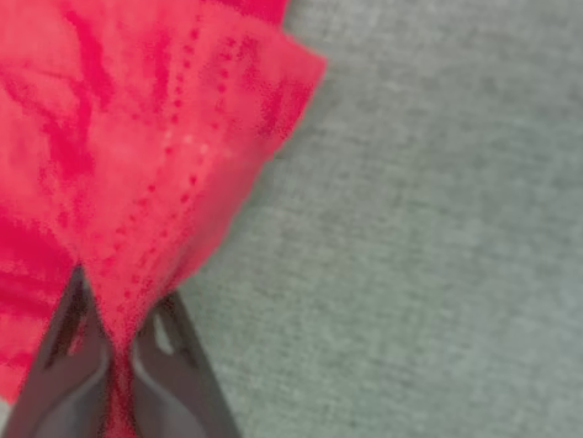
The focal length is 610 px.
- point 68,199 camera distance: 9.1 cm
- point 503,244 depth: 10.3 cm
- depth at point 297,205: 10.1 cm
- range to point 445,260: 10.3 cm
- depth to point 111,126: 8.9 cm
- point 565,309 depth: 10.5 cm
